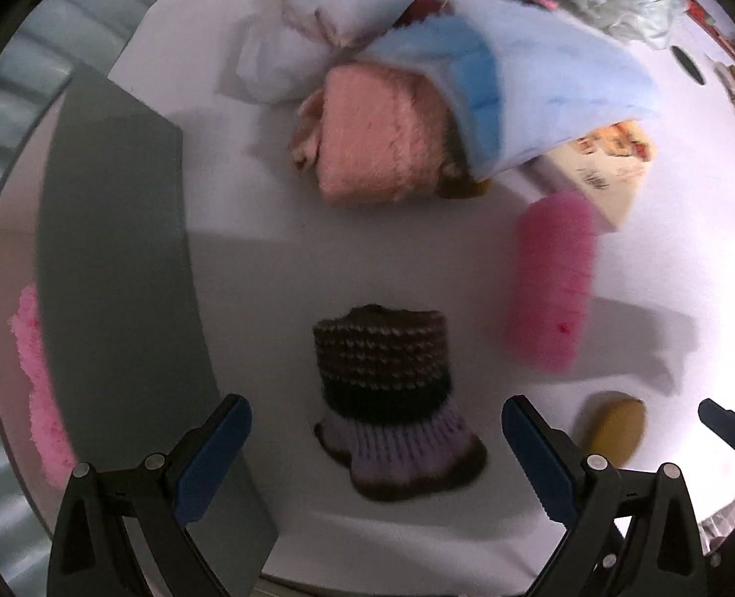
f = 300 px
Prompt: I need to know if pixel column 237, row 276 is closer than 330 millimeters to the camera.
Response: yes

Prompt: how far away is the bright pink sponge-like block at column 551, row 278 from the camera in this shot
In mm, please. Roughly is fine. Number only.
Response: 118

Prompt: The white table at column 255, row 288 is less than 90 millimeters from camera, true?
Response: no

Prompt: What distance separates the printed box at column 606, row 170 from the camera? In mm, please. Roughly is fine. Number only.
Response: 123

